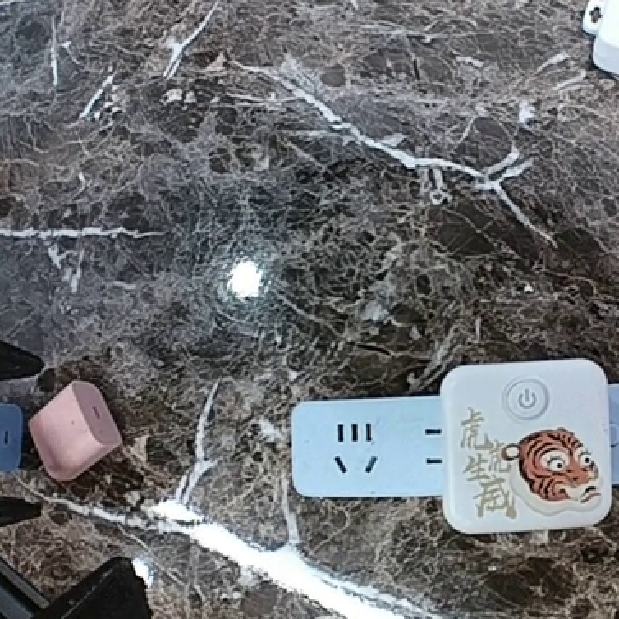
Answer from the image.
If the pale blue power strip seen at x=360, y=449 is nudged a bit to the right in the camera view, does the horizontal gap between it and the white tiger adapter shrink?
yes

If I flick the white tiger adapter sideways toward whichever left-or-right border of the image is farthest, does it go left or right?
left

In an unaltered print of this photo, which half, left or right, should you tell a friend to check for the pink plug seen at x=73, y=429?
left

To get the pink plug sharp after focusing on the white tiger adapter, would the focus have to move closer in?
no

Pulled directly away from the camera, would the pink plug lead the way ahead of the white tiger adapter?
yes

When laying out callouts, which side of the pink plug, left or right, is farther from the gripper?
left

